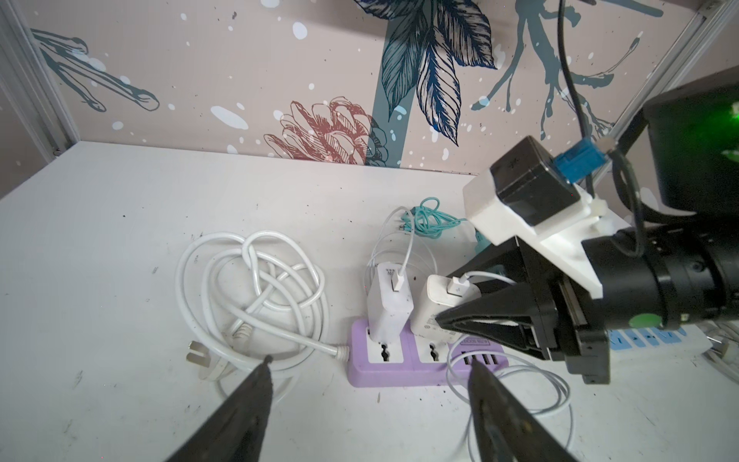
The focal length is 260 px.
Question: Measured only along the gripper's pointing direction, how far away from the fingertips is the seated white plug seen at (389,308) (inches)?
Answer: 4.0

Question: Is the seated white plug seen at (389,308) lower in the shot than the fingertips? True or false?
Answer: False.

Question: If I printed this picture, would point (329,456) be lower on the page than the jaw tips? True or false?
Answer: True.

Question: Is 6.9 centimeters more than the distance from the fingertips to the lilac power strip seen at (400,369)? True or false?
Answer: False.

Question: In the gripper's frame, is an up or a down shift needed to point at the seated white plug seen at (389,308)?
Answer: down

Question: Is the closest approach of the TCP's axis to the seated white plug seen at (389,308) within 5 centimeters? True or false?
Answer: False.

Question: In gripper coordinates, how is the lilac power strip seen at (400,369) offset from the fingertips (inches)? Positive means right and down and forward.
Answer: [1.1, 5.0, 3.6]

